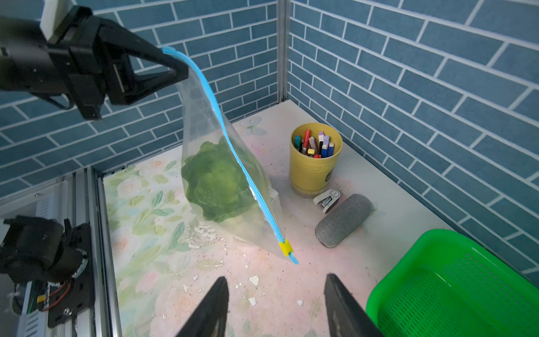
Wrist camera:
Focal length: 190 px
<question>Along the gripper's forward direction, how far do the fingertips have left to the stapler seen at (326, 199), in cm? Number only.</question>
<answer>35.1</answer>
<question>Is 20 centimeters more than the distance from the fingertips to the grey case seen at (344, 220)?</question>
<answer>no</answer>
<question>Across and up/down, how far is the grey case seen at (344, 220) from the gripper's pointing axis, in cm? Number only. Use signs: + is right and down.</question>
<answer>[16.5, 19.9]</answer>
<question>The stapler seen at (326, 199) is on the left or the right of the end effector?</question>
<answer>right</answer>
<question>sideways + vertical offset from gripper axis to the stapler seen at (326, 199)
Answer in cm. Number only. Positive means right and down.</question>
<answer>[13.8, 18.5]</answer>
